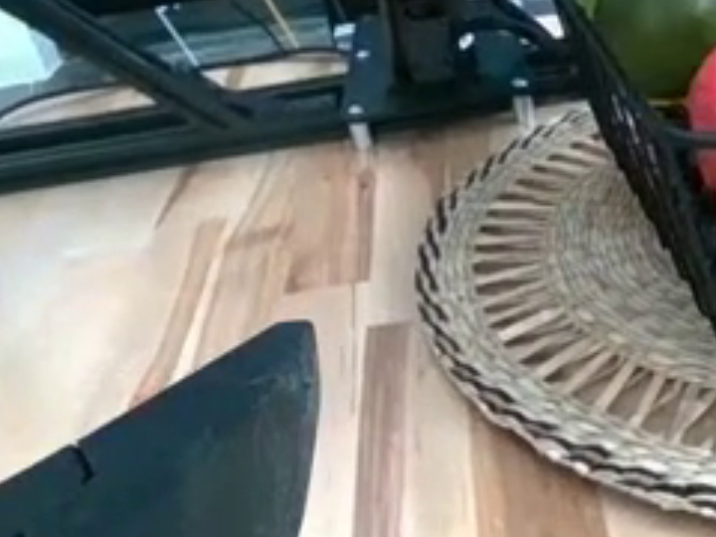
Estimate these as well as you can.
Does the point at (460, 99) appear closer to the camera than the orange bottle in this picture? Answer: not in view
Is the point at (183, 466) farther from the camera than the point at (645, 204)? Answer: no
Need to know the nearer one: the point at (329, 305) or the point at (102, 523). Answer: the point at (102, 523)
